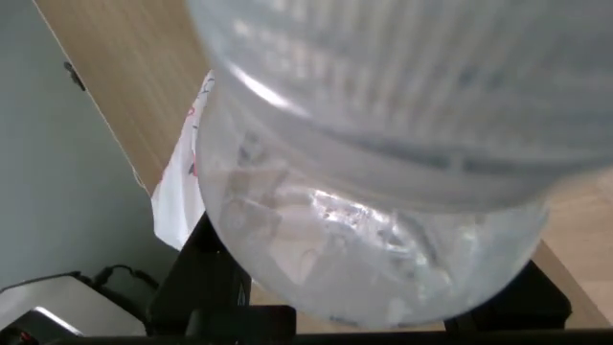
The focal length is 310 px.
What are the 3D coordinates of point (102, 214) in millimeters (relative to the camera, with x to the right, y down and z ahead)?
(-632, 132, 963)

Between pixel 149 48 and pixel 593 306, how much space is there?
0.69 meters

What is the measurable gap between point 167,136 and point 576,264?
544mm

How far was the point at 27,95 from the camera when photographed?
102.3 cm

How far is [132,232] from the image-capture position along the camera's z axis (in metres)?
0.96

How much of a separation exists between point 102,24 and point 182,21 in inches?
4.36

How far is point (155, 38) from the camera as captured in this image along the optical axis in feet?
1.51

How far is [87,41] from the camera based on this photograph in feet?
1.43

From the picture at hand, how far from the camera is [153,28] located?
46.5cm

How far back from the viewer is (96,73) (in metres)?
0.42

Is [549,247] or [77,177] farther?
[77,177]

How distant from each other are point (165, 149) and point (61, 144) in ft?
2.76

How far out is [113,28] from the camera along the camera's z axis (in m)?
0.45

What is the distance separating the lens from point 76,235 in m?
0.94

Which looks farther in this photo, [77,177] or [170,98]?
[77,177]

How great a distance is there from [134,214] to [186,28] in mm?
711

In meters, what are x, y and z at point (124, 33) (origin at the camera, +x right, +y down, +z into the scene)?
(-0.263, -0.202, 0.451)

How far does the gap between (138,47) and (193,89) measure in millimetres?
103

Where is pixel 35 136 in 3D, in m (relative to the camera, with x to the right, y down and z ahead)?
(-0.863, -0.112, 0.990)

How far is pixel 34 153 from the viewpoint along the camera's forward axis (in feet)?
3.20

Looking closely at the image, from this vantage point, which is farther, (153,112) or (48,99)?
(48,99)
